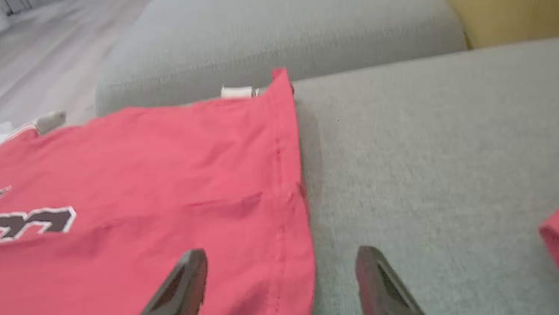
Find the depth of the surface at [418, 99]. Answer in a sentence.
The surface at [418, 99] sits about 27.1 centimeters away.
Guess how far the garment at pixel [95, 261] is from the lens. Tell me briefly.
Somewhere near 17.5 centimeters.
So which is further, the surface at [67, 10] or the surface at [499, 210]? Tell me briefly.
The surface at [67, 10], I'd say.
camera-to-surface at [70, 6] minus camera-to-surface at [310, 83]? Tell me briefly.
Close to 284.6 centimeters.
Is distance camera to the surface at [253, 64] smaller than 20 centimeters? Yes or no?
No
Could you estimate how far the surface at [555, 219] is from the camera? Answer in a sentence.
It's roughly 12.7 centimeters from the lens.
